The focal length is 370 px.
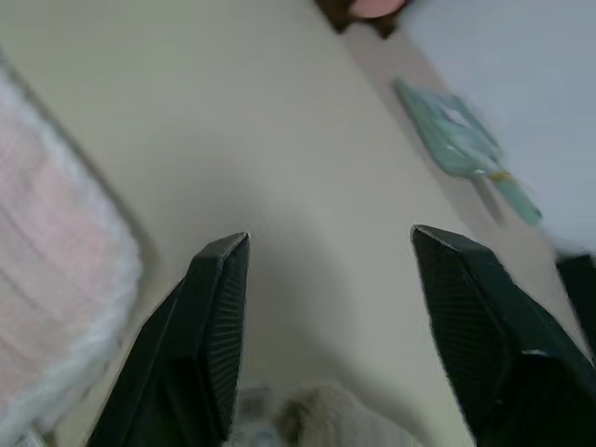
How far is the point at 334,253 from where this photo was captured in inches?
9.17

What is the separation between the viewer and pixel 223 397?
0.07 m

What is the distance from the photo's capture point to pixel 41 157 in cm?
15.0

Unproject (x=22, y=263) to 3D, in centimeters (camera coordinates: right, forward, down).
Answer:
(-9.7, 13.0, 1.4)

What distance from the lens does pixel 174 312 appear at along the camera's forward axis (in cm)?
6.6

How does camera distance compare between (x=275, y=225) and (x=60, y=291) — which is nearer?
(x=60, y=291)

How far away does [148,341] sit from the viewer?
0.06m

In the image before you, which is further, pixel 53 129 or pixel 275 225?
pixel 275 225

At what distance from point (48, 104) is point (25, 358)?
4.37 inches

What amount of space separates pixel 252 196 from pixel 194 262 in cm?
14.4

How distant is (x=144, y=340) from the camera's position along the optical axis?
0.208ft

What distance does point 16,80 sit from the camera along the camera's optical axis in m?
0.16

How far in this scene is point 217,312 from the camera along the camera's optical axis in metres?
0.07

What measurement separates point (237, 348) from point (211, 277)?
0.064 ft

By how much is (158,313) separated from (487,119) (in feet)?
1.79

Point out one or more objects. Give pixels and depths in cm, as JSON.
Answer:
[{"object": "towel", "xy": [57, 307], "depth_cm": 13.0}]

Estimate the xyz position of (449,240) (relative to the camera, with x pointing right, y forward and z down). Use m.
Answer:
(0.035, 0.083, 0.004)

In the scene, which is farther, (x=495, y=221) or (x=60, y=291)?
(x=495, y=221)
